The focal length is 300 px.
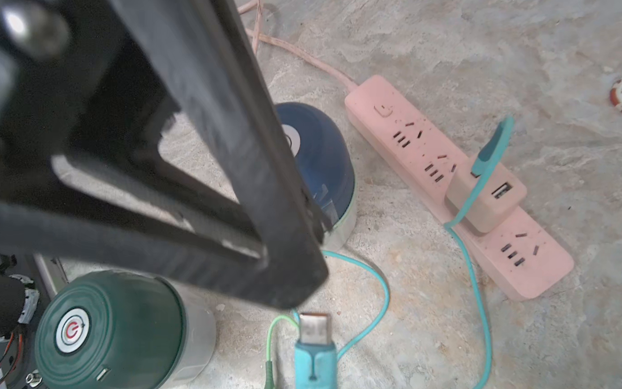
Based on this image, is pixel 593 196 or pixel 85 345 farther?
pixel 593 196

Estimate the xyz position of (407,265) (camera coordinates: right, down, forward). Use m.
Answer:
(0.086, 0.060, 0.263)

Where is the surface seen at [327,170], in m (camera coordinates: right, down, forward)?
(0.010, -0.012, 0.198)

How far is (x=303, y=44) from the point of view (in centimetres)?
40.9

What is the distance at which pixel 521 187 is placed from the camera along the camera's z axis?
0.19 m

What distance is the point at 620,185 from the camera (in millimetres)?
250

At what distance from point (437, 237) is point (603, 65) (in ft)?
0.71

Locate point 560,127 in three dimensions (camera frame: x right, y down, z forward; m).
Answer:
(0.226, -0.054, 0.283)

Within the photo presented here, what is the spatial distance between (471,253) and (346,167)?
0.14 meters

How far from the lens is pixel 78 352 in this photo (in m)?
0.18

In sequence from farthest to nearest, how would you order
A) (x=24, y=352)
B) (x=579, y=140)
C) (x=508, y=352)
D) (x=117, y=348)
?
(x=24, y=352)
(x=579, y=140)
(x=508, y=352)
(x=117, y=348)

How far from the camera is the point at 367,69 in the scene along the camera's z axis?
0.37 m

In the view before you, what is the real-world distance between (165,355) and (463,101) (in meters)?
0.34

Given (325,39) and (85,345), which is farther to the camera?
(325,39)

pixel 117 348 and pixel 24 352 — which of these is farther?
pixel 24 352

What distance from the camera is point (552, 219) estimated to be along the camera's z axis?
0.824 feet

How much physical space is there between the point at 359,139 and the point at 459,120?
3.90 inches

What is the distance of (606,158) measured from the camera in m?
0.26

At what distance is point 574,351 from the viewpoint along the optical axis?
8.23 inches

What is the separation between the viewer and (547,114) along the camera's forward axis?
0.29 m

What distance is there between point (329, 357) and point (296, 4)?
0.46 metres

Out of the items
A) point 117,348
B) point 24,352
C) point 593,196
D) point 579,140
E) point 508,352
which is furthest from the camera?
point 24,352

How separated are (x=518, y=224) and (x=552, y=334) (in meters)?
0.08
